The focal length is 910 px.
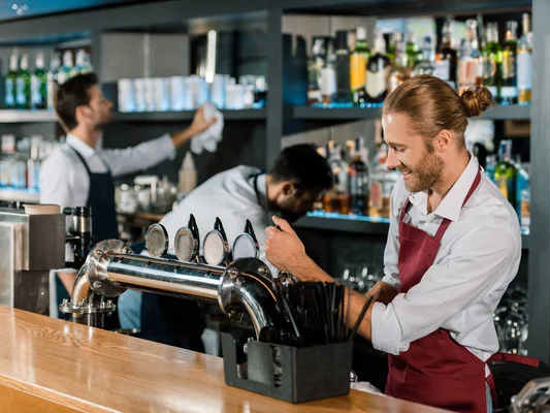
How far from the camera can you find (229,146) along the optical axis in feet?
15.5

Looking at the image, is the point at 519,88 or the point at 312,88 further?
the point at 312,88

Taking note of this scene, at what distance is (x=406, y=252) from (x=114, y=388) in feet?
3.01

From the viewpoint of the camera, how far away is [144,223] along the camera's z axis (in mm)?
4626

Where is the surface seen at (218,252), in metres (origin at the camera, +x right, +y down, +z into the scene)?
(-0.11, 0.09, 1.84)

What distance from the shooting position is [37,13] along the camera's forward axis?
4994 millimetres

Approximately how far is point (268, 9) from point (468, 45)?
0.89 meters

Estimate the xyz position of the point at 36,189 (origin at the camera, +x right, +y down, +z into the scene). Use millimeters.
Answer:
(-1410, -101, 5405)

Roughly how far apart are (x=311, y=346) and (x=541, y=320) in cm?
168

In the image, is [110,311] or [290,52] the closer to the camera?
[110,311]

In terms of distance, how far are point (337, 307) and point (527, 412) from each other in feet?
1.16

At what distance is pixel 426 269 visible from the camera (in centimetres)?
216

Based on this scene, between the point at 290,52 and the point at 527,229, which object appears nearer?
the point at 527,229

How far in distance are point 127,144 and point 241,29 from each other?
0.95 m

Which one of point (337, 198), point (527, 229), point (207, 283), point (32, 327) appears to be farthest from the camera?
point (337, 198)

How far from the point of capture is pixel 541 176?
115 inches

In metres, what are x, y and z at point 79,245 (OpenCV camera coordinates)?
(-0.54, 0.11, 2.51)

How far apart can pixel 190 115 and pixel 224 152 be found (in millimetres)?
399

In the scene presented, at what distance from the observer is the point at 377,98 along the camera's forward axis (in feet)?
12.0

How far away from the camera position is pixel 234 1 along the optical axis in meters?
3.97

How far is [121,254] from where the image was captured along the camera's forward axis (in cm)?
207

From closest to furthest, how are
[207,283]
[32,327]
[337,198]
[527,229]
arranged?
[207,283] < [32,327] < [527,229] < [337,198]

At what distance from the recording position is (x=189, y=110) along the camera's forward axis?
14.4 feet
